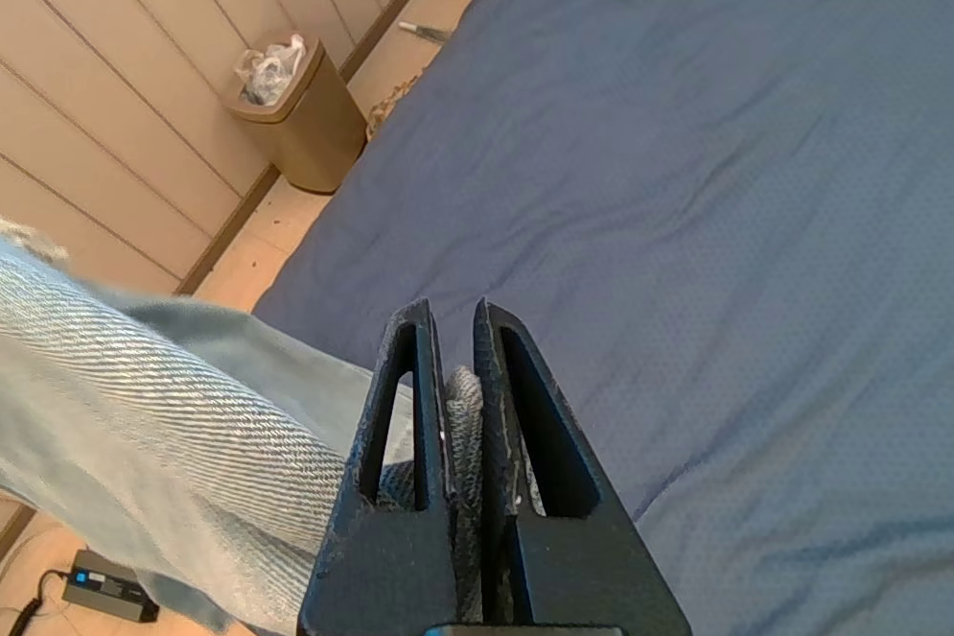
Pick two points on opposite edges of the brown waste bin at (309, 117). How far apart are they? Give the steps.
Actual size ≈ 24.9 cm
Edge pixels: (262, 150), (347, 91)
Size in the image = √((347 - 262)² + (150 - 91)²) = 103 px
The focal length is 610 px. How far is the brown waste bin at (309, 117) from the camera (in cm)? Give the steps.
Depth = focal length × actual size / size in the image = 610 × 24.9 / 103 = 147.5 cm
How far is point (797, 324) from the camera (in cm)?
49.0
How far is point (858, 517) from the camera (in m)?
0.426
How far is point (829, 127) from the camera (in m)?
0.536
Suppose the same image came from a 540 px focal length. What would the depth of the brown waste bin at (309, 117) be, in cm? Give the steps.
Depth = focal length × actual size / size in the image = 540 × 24.9 / 103 = 130.5 cm
